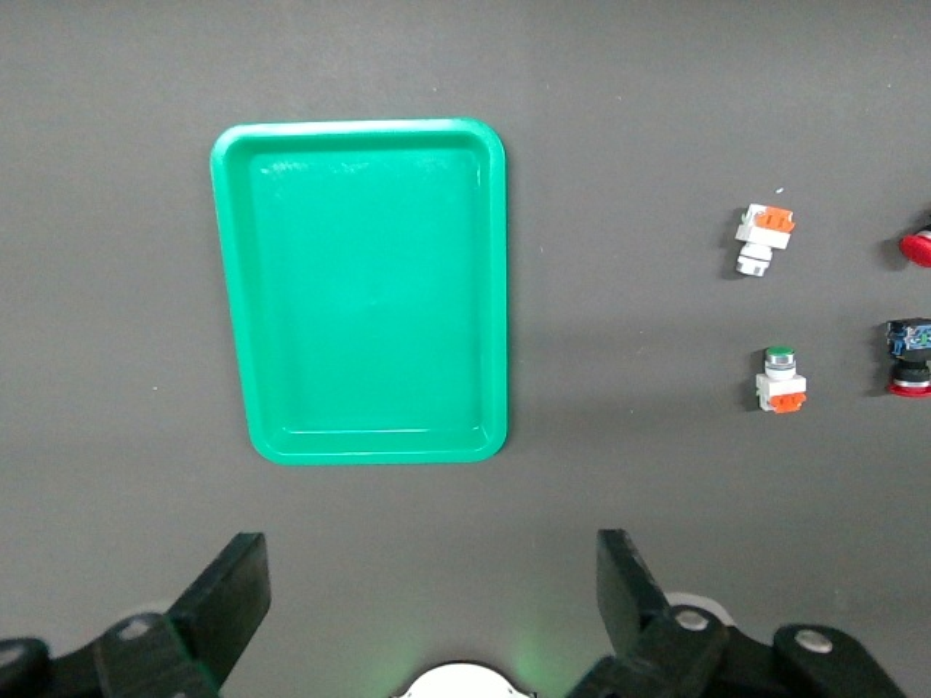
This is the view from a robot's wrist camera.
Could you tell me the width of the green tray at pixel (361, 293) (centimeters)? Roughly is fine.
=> 26 cm
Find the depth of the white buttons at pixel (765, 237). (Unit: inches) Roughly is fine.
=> 20 in
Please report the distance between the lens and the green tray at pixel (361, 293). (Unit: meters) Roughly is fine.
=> 0.56 m
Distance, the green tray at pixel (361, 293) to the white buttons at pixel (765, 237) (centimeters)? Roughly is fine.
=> 39 cm
